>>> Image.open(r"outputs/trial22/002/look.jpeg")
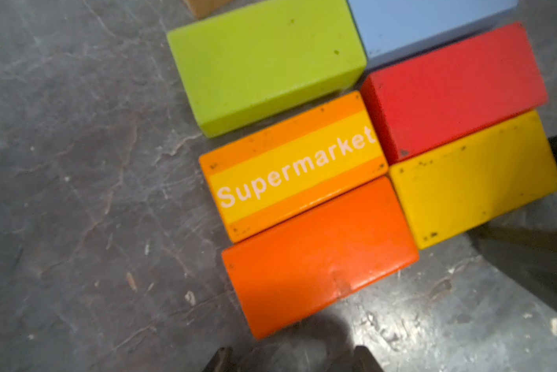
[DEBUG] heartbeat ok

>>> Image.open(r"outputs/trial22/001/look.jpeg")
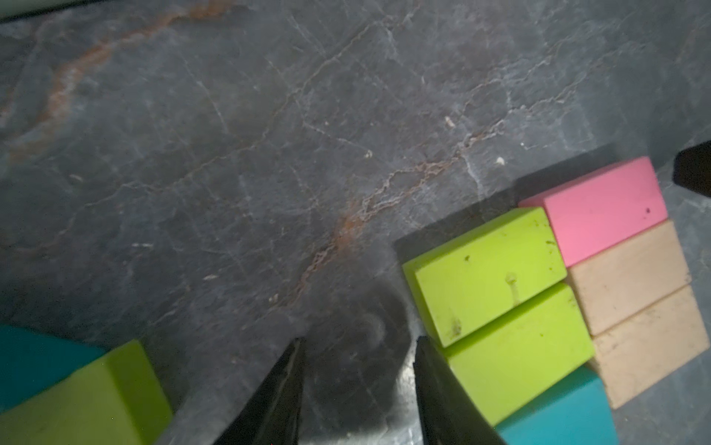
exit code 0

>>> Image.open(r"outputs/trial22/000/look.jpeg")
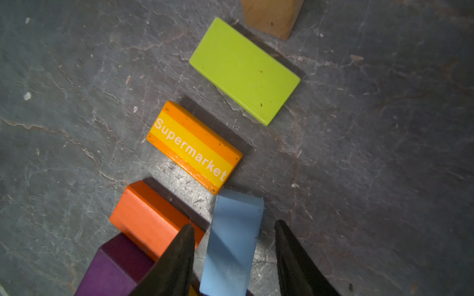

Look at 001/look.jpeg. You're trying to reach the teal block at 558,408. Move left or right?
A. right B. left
A. right
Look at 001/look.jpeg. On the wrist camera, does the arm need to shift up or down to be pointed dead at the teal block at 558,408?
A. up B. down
B. down
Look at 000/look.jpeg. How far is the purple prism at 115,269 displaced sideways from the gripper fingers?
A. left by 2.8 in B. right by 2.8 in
A. left by 2.8 in
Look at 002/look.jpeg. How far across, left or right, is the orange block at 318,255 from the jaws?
right by 0.4 in
